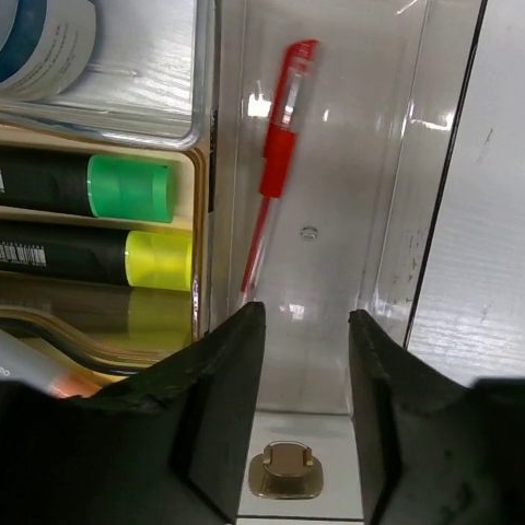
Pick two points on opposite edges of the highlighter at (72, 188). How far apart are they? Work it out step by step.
True span ≈ 2.6 cm
Edges: (70, 214), (76, 154)
Span in pixels = √((76 − 70)² + (214 − 154)²) = 60 px
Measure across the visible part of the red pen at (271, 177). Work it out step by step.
True span ≈ 11.9 cm
Edges: (244, 294), (304, 41)
Span in pixels = √((304 − 244)² + (294 − 41)²) = 260 px
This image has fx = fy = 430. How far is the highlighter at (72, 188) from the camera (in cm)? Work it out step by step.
Depth = focal length × true span / span in pixels = 430 × 2.6 / 60 = 18.6 cm
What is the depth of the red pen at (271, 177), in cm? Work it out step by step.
Depth = focal length × true span / span in pixels = 430 × 11.9 / 260 = 19.7 cm
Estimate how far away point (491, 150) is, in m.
0.20
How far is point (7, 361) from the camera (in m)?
0.19
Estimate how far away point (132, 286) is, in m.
0.20
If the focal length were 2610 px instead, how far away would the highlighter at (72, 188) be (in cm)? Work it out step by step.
Depth = focal length × true span / span in pixels = 2610 × 2.6 / 60 = 113.1 cm
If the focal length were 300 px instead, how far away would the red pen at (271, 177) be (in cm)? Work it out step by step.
Depth = focal length × true span / span in pixels = 300 × 11.9 / 260 = 13.7 cm
